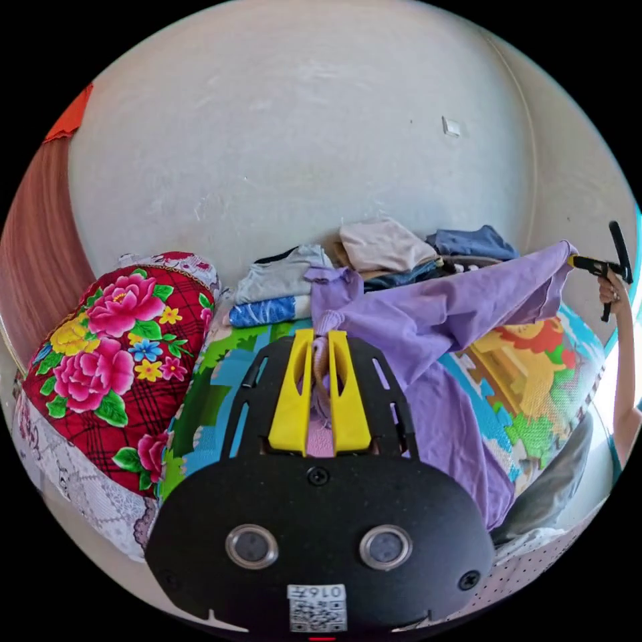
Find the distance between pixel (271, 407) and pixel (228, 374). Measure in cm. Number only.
57.4

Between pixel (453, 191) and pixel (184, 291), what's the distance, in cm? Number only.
162.5

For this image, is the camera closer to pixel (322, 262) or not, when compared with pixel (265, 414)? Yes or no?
No.

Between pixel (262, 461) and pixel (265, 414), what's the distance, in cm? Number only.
2.2

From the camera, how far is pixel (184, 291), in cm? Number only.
67.8

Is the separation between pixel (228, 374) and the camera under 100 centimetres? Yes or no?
Yes.

